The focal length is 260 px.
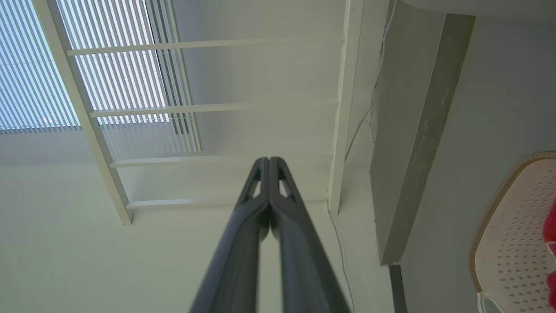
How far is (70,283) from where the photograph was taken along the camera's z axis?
0.943 m

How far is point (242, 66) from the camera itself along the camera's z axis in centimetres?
98.5

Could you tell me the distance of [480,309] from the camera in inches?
17.02

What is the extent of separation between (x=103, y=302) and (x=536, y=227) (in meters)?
1.282

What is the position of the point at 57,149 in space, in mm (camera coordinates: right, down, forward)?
(-1043, -29, 1107)

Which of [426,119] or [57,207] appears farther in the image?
[57,207]

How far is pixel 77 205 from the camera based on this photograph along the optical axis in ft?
3.384

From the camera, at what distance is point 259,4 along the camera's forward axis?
0.873 m

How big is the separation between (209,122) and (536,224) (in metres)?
1.019

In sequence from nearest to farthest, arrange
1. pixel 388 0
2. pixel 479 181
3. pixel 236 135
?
pixel 479 181
pixel 388 0
pixel 236 135

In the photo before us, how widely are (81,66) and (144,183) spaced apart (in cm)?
50.9

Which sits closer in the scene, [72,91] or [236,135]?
[72,91]

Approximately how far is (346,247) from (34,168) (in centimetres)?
142.0

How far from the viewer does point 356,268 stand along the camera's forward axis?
1008 mm

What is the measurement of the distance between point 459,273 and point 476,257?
306mm

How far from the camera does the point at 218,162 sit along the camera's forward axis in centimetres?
90.4

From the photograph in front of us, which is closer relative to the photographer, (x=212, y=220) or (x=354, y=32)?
(x=354, y=32)

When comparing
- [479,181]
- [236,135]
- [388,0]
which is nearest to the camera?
[479,181]

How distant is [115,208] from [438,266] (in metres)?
1.155

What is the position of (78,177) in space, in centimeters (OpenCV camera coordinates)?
(-88.7, 9.7, 106.2)

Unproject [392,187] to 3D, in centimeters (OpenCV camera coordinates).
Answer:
(39.2, 10.3, 89.2)

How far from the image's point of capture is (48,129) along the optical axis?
1068 millimetres

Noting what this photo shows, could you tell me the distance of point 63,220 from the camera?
1012 mm
